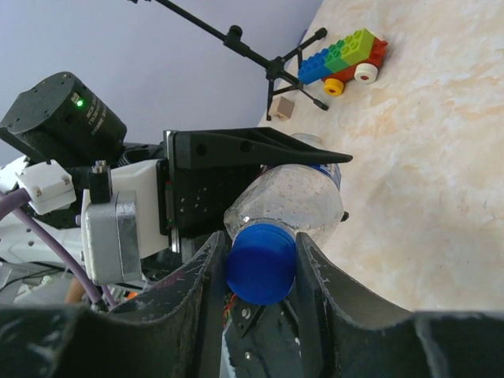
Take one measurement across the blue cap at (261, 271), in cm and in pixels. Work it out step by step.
Actual span ≈ 3.4 cm
Edge pixels: (261, 224), (261, 305)
Apparent span = 305 - 224 = 81 px
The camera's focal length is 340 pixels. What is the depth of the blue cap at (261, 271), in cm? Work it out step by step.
Distance from the camera = focal length · actual span / apparent span = 340 · 3.4 / 81 = 14.3 cm
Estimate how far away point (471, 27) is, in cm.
33.3
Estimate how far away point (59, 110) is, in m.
0.217
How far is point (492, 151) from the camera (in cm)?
27.0
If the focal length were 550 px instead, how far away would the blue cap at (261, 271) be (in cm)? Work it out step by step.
Distance from the camera = focal length · actual span / apparent span = 550 · 3.4 / 81 = 23.1 cm
